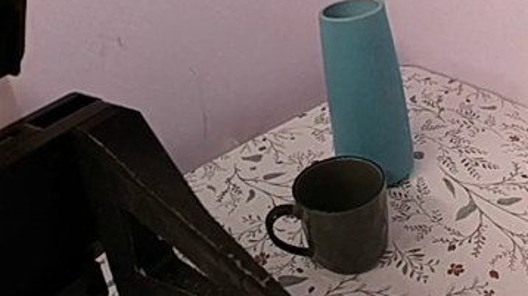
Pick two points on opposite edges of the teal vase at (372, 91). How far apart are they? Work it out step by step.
Real size ≈ 8.4 cm
Edge pixels: (327, 98), (402, 87)
Apparent size = √((402 - 327)² + (98 - 87)²) = 76 px
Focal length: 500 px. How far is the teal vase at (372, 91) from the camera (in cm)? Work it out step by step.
Depth = focal length × real size / apparent size = 500 × 8.4 / 76 = 55.3 cm
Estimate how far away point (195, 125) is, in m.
0.772
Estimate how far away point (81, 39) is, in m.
0.609
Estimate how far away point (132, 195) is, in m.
0.131
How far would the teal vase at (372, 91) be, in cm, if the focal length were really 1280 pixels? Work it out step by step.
Depth = focal length × real size / apparent size = 1280 × 8.4 / 76 = 141.5 cm
